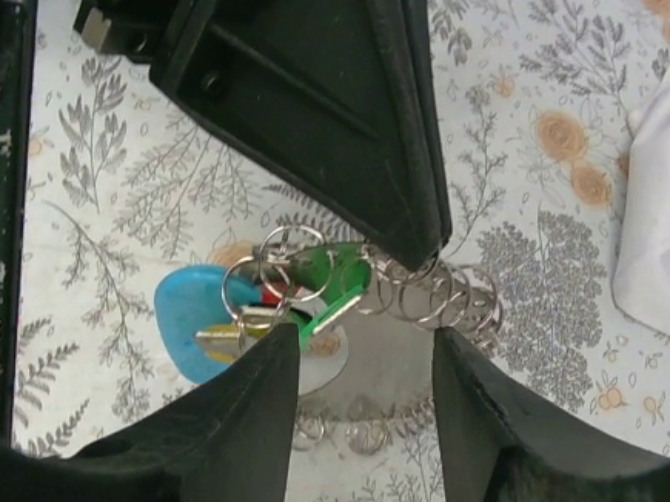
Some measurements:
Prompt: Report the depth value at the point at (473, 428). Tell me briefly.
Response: Maybe 90 mm.

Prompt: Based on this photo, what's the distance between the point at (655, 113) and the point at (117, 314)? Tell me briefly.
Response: About 365 mm apart.

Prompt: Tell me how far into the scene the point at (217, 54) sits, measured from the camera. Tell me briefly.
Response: About 156 mm.

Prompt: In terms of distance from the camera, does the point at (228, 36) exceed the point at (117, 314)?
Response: No

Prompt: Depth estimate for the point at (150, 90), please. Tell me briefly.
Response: Its depth is about 368 mm.

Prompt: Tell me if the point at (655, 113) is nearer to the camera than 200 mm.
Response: No

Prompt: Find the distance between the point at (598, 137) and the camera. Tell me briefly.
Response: I'd estimate 412 mm.

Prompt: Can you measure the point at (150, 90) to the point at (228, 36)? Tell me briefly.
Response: Somewhere around 238 mm.

